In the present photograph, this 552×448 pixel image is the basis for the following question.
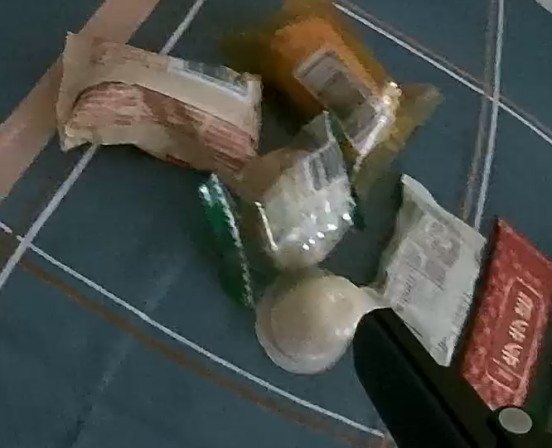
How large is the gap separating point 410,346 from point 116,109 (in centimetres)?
15.7

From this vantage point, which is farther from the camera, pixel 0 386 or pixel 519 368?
pixel 519 368

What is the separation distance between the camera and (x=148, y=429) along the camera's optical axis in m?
0.197

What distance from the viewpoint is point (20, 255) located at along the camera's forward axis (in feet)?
0.653

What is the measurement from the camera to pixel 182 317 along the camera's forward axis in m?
0.216

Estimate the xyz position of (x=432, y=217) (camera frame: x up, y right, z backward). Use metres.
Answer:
(0.002, 0.082, -0.255)

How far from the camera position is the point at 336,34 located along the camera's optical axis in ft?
0.773

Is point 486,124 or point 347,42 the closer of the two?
point 347,42

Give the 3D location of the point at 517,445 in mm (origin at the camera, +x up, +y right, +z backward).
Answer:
(-36, 42, -71)

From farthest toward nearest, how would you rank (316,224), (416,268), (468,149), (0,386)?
(468,149) → (416,268) → (316,224) → (0,386)

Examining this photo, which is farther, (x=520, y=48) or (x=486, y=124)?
(x=520, y=48)

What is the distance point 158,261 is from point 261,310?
51 millimetres

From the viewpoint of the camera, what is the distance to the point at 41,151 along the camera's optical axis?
0.216m

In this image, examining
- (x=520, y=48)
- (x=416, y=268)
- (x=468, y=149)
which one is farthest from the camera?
(x=520, y=48)

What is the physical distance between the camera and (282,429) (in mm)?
216

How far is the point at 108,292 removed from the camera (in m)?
0.208

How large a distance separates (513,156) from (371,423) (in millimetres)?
194

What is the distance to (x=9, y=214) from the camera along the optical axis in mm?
202

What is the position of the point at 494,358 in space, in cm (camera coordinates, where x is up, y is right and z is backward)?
(-7.2, 12.1, -25.0)

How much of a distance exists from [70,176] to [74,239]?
0.030 m

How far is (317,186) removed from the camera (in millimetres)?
219

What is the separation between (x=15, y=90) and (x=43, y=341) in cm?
12.5

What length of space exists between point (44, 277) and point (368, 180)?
168 mm
